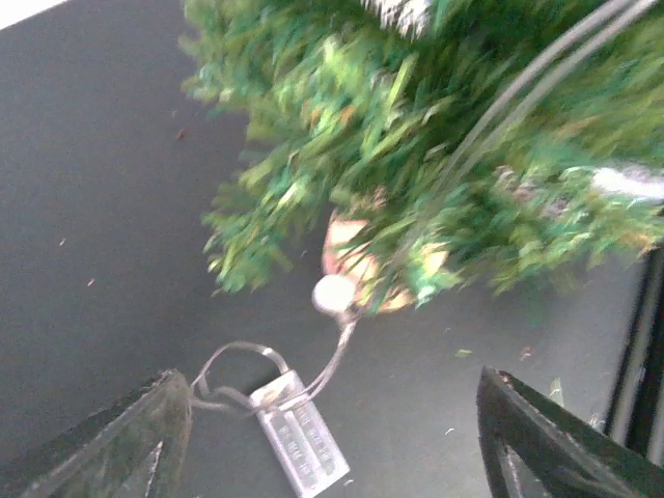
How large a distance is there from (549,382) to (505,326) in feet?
0.176

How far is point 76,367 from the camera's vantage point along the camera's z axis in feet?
0.938

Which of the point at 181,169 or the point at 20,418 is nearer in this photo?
the point at 20,418

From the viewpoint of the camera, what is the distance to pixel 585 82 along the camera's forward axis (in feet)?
0.393

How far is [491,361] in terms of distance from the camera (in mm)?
327

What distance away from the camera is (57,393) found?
0.276 meters

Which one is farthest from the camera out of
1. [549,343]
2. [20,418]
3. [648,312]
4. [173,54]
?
[173,54]

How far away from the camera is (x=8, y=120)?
0.385m

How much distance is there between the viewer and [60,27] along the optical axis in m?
0.459

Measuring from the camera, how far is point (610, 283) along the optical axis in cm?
38.1

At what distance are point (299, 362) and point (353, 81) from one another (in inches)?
9.39

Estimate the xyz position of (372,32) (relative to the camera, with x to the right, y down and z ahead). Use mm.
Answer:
(12, -67, 124)

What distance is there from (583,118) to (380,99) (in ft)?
0.222

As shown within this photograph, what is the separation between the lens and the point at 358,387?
0.997ft

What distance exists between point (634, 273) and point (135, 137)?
0.504 meters

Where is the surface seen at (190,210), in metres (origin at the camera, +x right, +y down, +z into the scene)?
(-0.127, -0.037, 0.362)

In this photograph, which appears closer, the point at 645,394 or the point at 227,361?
the point at 227,361

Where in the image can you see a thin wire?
(342, 342)
